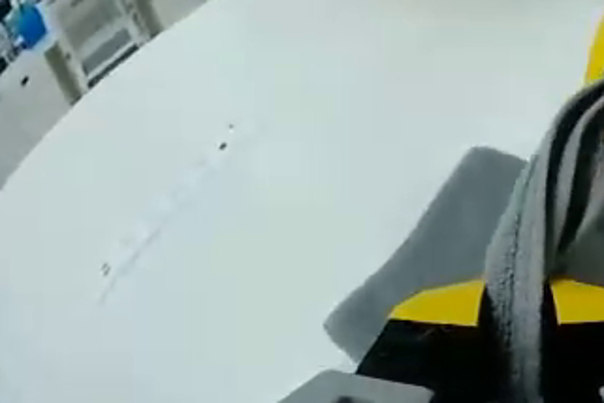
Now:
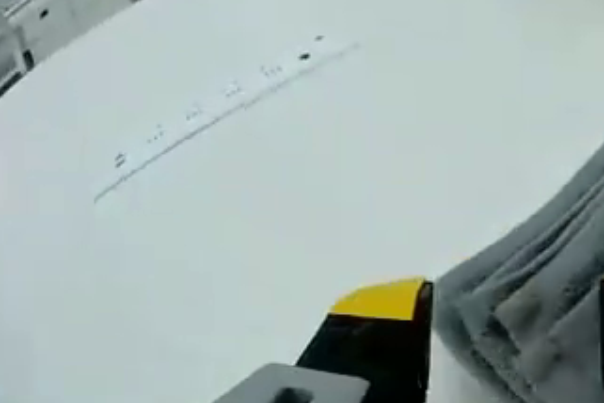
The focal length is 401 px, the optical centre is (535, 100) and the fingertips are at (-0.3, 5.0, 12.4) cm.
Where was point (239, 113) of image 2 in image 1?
[192, 203]
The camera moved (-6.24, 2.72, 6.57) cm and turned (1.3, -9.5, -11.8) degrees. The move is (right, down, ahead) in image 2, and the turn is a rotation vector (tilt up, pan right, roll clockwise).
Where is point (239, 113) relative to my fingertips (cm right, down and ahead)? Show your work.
Same point in image 1: (192, 203)
Lens distortion: too large to triangulate
Depth: about 25.1 cm
Right of the camera: about -23.1 cm
Down from the camera: about 1.1 cm
Offset = (right, down, depth) - fingertips = (-23.1, 1.1, 25.1) - (-0.3, 5.0, 12.4) = (-22.8, -3.9, 12.7) cm
If I closed now, would that point be between the fingertips? no
